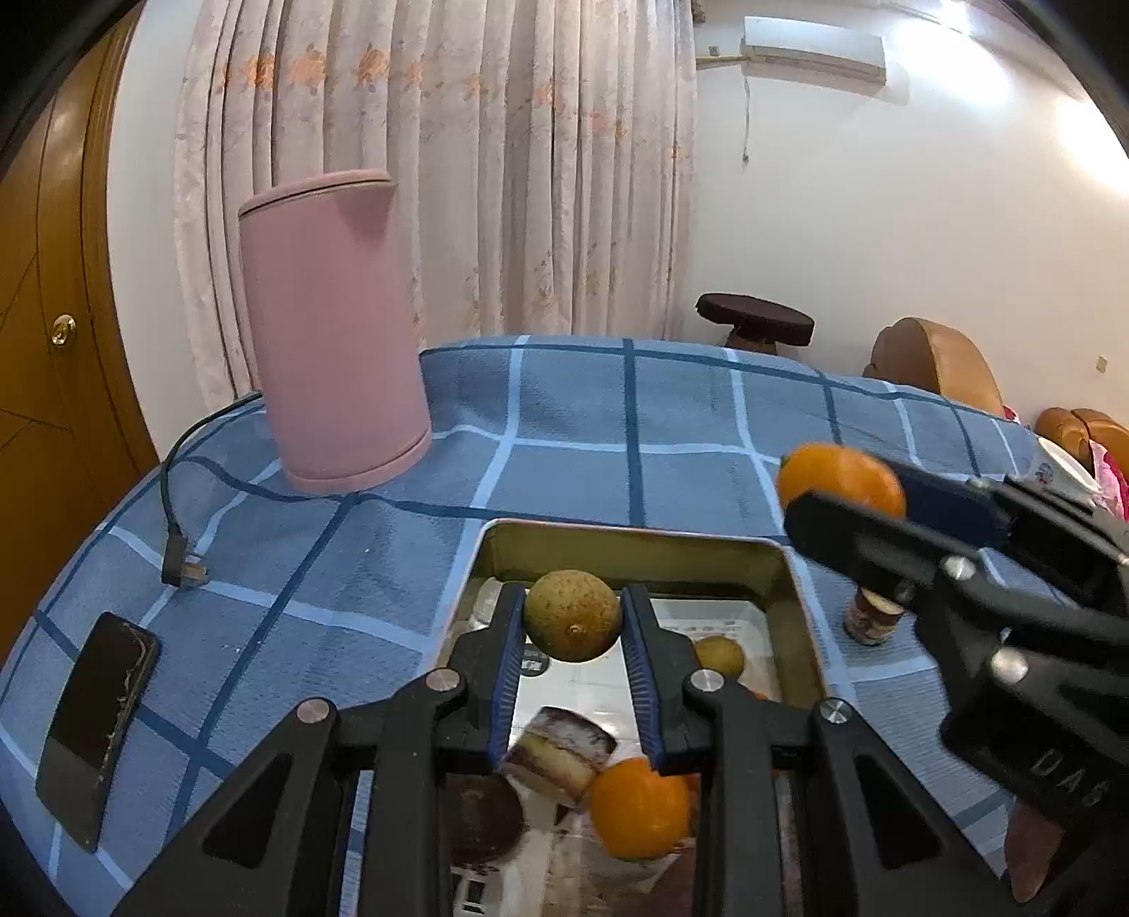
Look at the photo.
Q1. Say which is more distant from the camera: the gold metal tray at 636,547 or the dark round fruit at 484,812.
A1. The gold metal tray.

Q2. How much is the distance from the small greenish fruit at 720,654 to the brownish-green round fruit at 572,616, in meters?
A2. About 0.102m.

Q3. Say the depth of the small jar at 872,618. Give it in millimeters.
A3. About 183mm.

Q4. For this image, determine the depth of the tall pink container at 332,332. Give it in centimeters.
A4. About 23.9cm.

